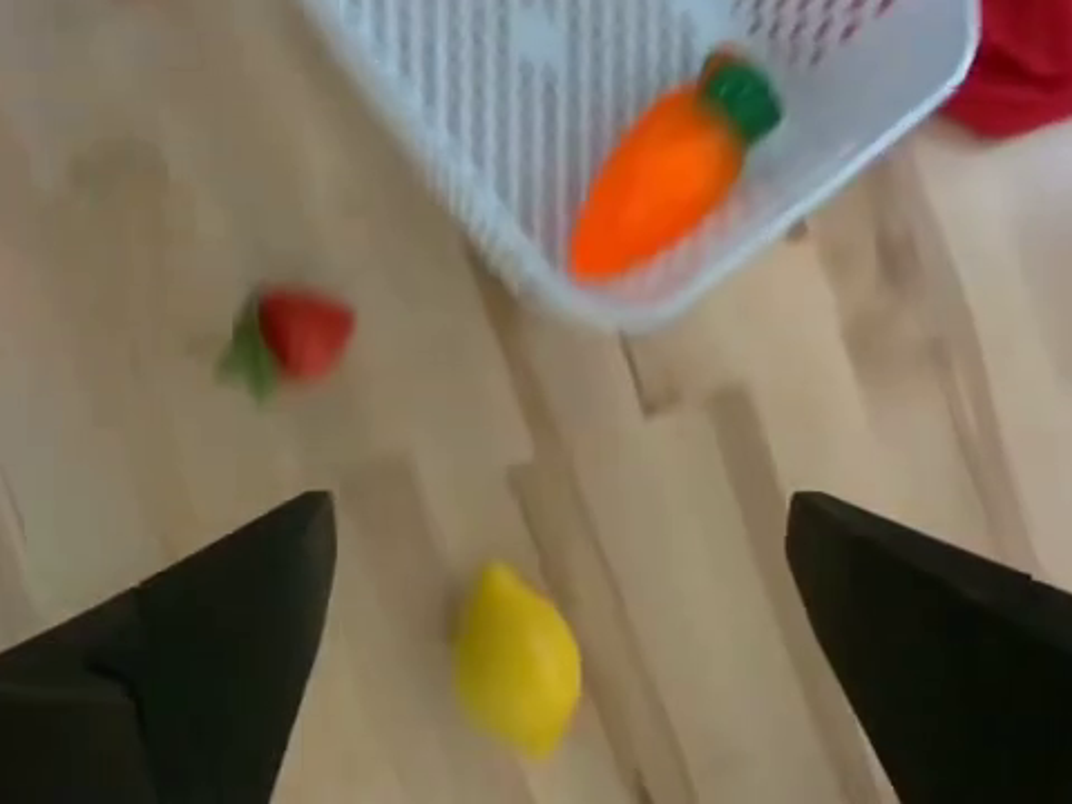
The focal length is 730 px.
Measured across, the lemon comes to 50 mm.
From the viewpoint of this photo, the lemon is 235 mm away.
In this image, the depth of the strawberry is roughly 240 mm.
